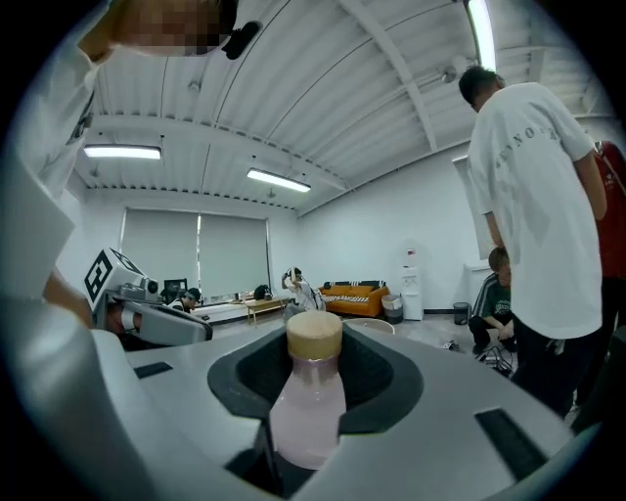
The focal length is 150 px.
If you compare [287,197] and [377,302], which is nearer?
[377,302]

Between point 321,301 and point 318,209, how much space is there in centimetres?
262.8

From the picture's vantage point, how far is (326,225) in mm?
3888

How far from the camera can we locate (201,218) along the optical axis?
2939 mm

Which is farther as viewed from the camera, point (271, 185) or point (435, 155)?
point (271, 185)

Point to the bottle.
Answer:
(311, 406)

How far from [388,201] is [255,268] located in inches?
141.26

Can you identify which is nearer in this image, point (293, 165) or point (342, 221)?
point (293, 165)

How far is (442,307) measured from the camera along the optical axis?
1.961 m

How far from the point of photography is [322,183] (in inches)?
126.55

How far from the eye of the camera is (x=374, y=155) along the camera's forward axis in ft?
7.588

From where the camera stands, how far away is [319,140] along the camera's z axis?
1933mm

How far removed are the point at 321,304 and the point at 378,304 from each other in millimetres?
997

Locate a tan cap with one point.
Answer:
[313,336]

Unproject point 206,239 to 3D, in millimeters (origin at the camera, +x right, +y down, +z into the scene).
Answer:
(-2591, -272, 3000)

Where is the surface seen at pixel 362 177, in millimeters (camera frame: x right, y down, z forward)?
(978, -1564, 2879)

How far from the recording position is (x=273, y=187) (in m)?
3.140

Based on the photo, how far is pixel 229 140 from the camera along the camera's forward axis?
1507mm

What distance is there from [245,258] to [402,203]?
382.7 cm
